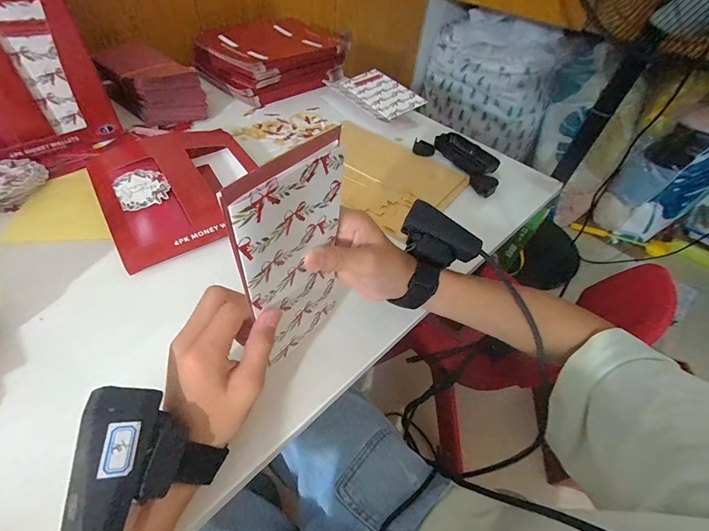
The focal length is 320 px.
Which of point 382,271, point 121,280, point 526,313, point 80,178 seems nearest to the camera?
point 382,271

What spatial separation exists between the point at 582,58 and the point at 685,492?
46.14 inches

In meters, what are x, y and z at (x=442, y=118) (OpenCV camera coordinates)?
(0.361, -0.603, 1.329)

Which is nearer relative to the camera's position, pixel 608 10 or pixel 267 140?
pixel 267 140

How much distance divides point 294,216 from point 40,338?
0.28 metres

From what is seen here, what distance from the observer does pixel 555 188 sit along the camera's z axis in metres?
0.51

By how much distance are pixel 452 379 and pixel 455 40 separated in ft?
3.98

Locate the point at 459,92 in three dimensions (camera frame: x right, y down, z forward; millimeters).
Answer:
(409, -676, 1264)

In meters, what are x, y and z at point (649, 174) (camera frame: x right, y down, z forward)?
(1.024, -0.316, 1.122)

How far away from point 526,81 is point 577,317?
1.15 m

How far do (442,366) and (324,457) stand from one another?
0.34 meters

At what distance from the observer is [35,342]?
0.938ft

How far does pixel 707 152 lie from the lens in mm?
978

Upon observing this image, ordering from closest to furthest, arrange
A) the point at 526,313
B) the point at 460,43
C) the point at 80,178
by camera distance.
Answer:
the point at 526,313 → the point at 80,178 → the point at 460,43

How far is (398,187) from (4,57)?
0.50m

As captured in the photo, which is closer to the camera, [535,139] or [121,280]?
[121,280]

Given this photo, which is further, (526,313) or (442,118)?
(442,118)

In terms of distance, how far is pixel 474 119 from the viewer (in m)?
1.29

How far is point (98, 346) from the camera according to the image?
29.9 cm

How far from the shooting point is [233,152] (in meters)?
0.47

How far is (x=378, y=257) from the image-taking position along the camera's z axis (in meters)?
0.26

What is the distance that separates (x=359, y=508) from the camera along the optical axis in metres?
0.33

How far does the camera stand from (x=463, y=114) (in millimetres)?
1291
